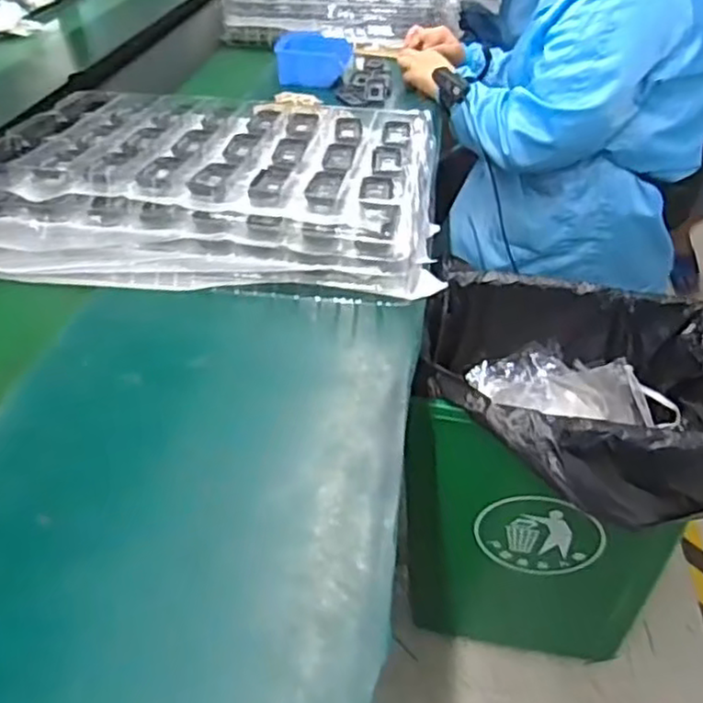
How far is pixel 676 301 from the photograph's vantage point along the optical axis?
98.6cm

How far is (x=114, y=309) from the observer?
72.1 centimetres

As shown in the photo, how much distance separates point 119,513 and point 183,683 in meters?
0.142

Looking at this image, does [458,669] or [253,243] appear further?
[458,669]

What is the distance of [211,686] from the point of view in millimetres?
427

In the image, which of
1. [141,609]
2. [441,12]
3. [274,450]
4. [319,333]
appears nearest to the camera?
[141,609]

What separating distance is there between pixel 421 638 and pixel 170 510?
2.499 feet

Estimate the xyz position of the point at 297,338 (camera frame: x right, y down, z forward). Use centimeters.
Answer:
(-5.4, -1.4, 69.8)

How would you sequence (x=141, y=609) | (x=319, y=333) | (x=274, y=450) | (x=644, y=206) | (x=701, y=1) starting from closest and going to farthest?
1. (x=141, y=609)
2. (x=274, y=450)
3. (x=319, y=333)
4. (x=701, y=1)
5. (x=644, y=206)

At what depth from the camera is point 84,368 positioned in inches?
25.45

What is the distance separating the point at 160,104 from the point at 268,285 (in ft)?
1.238

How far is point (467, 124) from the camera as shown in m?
1.144

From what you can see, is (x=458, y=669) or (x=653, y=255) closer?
(x=458, y=669)

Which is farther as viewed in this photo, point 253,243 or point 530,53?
point 530,53

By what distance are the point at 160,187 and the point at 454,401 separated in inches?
15.79

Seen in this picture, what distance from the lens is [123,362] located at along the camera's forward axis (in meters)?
0.654

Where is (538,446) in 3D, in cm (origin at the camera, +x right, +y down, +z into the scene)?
(21.0, 10.5, 76.3)

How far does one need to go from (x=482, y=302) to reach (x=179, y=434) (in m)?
0.596

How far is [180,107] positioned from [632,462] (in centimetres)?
73.6

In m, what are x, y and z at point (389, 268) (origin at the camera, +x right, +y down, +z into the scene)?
(0.041, -0.089, 0.730)

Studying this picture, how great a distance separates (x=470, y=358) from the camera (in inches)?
43.39

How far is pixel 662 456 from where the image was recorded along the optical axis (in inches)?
30.19

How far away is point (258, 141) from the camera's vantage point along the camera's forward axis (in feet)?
2.773
